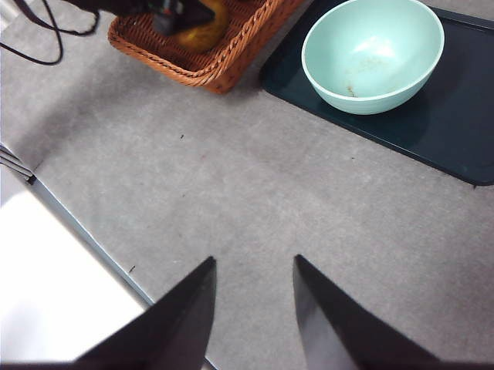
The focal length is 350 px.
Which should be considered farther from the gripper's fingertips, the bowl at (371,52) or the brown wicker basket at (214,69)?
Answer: bowl
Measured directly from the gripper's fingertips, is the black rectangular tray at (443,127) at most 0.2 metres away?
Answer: No.
